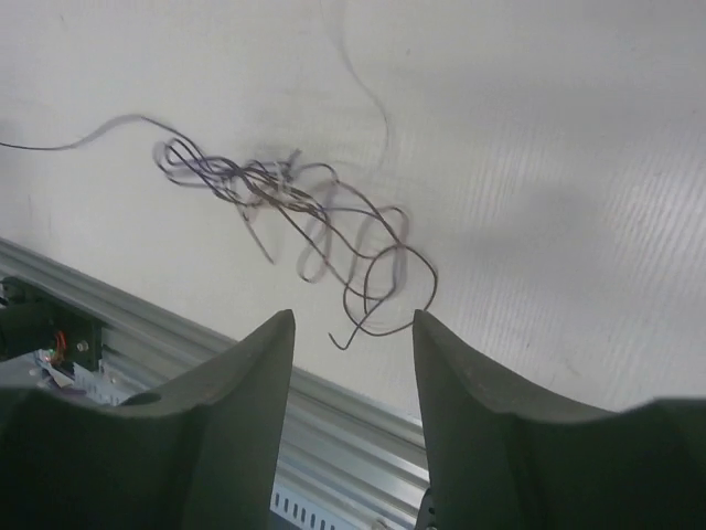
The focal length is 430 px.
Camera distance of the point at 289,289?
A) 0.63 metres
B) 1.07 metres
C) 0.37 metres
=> C) 0.37 metres
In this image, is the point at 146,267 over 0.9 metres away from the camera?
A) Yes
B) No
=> B) No
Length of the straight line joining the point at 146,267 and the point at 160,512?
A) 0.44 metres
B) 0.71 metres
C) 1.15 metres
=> A) 0.44 metres
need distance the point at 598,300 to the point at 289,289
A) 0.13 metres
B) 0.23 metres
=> B) 0.23 metres
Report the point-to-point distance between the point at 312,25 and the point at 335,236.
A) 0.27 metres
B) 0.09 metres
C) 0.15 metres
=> C) 0.15 metres
